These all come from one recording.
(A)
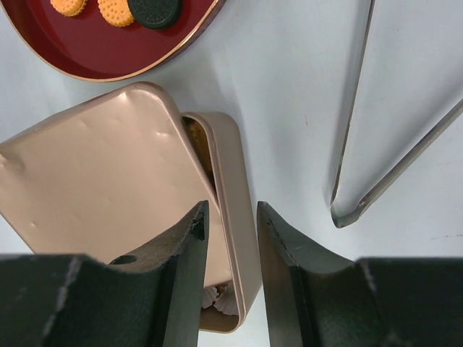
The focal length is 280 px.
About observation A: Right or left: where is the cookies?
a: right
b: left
b
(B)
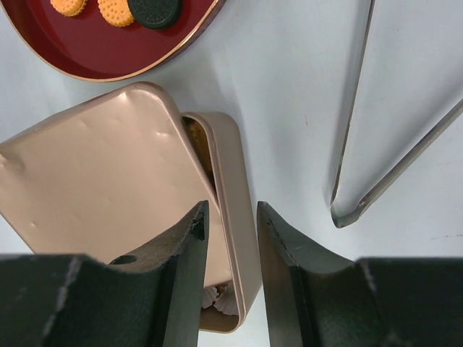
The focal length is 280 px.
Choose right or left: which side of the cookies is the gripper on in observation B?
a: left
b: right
b
